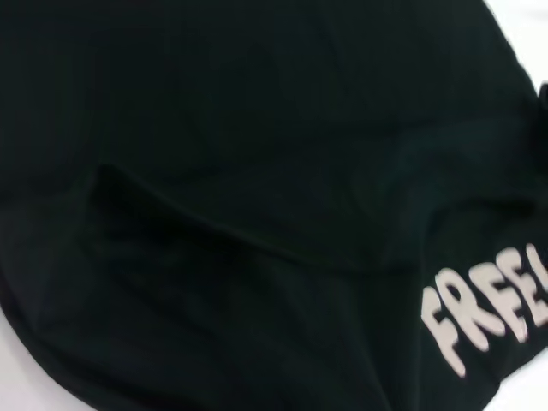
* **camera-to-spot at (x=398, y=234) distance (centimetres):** 33
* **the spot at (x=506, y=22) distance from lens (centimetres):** 57
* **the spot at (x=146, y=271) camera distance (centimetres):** 24
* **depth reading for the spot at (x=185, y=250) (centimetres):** 26
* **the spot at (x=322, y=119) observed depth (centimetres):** 34
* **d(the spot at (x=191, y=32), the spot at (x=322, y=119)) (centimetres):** 10
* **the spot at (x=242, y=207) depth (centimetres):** 29
